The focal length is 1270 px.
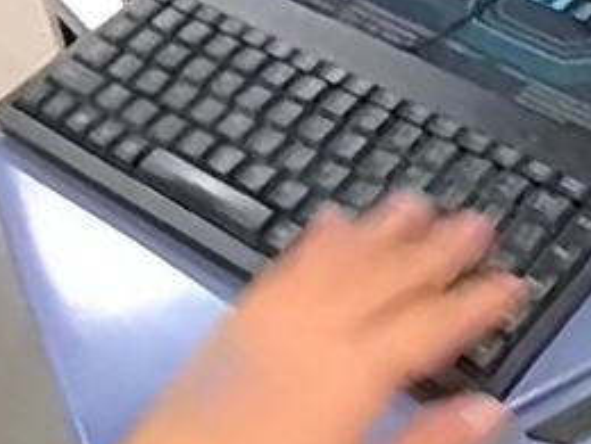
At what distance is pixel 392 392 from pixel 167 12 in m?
0.300

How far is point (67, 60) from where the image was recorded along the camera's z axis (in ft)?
2.098

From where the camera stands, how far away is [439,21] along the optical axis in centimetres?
66.9

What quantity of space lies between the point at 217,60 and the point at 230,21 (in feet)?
0.085

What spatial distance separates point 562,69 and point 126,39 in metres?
0.220

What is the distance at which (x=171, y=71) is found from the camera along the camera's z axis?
624mm

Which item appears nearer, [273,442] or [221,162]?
[273,442]

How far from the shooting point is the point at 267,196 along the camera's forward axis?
560 millimetres

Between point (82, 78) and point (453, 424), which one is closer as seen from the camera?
point (453, 424)

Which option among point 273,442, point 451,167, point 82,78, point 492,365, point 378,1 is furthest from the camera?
point 378,1

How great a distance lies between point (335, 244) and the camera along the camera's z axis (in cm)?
47.3

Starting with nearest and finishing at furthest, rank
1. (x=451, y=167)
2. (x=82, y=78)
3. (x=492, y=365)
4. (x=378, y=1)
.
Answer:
1. (x=492, y=365)
2. (x=451, y=167)
3. (x=82, y=78)
4. (x=378, y=1)

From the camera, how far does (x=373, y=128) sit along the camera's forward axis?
577mm

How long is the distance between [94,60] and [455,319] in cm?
27.3

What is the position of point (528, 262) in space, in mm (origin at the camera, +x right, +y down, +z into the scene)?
(94, 16, 516)

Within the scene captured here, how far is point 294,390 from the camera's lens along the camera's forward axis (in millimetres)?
404

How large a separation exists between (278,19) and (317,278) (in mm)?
225

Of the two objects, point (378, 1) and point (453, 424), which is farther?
point (378, 1)

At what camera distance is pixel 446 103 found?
0.583 metres

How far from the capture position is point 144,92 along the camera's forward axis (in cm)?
61.4

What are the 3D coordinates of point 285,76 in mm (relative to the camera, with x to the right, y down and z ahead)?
(-5, -70, 608)

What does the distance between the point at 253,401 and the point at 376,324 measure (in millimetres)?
49

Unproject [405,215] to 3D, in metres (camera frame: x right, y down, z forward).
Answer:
(0.042, -0.003, 0.484)
